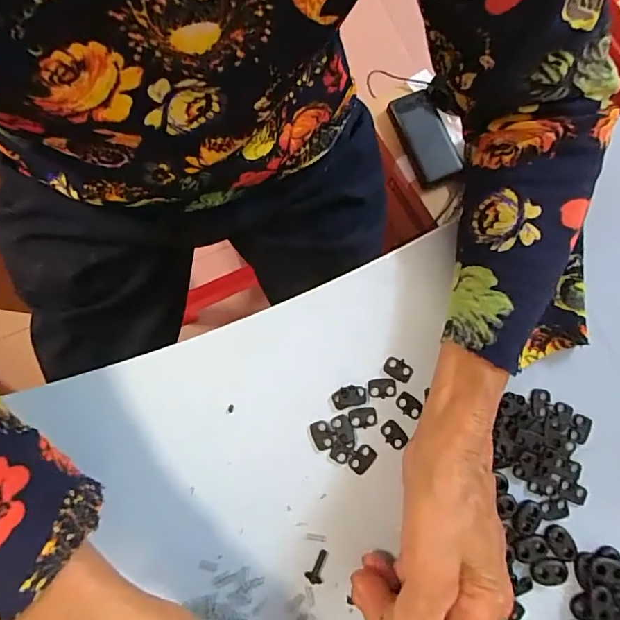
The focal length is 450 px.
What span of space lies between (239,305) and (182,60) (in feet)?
2.556

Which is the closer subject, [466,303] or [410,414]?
[466,303]

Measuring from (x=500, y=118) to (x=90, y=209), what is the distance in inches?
13.70

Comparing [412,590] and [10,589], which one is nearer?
[10,589]

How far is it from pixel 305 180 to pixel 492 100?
0.201 meters

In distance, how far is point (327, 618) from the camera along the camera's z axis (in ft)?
1.003

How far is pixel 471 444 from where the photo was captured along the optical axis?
0.826 ft

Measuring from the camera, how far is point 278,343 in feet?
1.037

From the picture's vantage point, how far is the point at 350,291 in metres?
0.321

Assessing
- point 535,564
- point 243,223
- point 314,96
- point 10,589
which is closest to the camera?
point 10,589

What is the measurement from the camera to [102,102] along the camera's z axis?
0.864ft

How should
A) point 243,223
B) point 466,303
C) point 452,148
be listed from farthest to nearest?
point 452,148, point 243,223, point 466,303

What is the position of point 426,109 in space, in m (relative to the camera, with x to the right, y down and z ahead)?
(0.194, -0.333, 0.732)

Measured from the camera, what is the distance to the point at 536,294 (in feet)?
0.892

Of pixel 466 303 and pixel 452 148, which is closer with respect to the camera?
pixel 466 303

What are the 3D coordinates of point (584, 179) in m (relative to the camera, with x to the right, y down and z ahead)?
(0.164, -0.079, 0.273)

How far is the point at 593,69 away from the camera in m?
0.253

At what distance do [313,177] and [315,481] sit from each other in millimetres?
269

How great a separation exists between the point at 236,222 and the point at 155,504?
0.255 metres

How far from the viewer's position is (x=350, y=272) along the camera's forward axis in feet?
1.053

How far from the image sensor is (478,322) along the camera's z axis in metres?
0.273

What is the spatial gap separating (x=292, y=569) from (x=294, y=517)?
3.0cm

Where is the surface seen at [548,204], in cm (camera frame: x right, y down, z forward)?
(13.9, -6.2, 26.7)
